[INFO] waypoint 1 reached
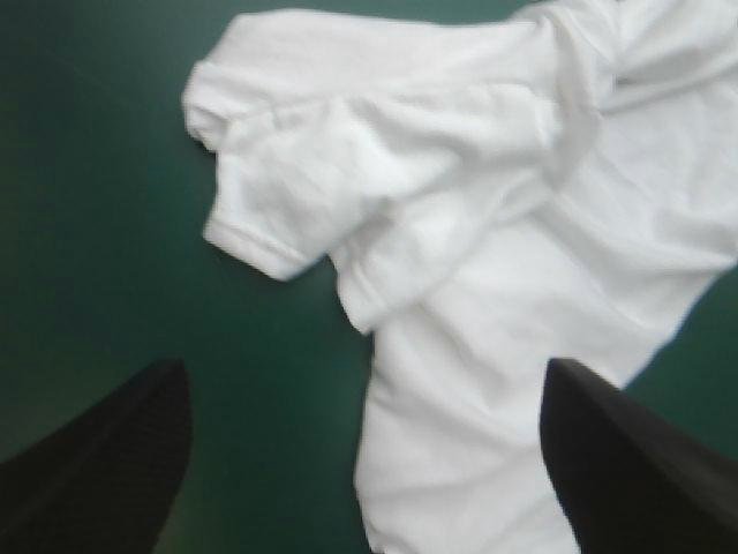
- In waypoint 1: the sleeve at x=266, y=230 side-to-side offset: left 5 centimetres
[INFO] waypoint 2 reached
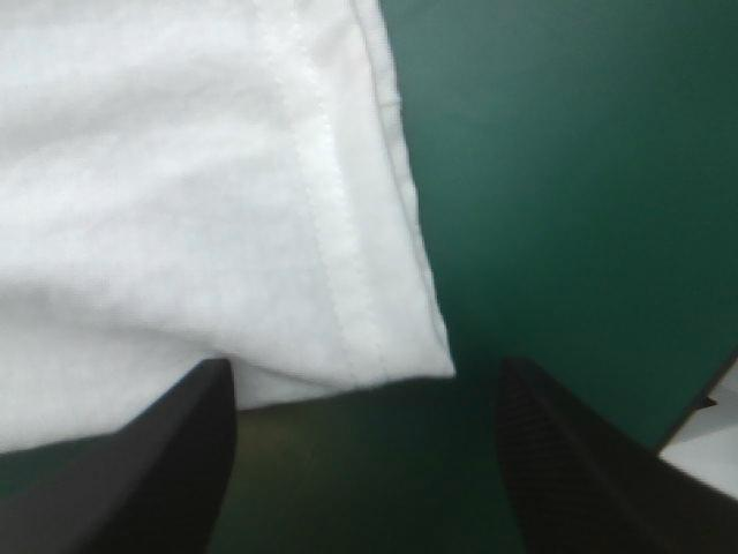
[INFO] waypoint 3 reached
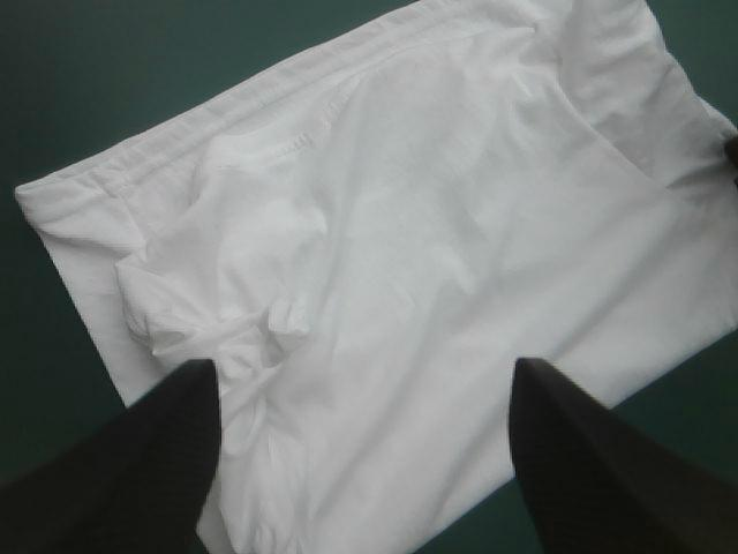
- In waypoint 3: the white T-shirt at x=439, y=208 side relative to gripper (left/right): right
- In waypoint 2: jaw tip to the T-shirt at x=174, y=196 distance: 6 centimetres
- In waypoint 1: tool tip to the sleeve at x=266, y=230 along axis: 18 centimetres
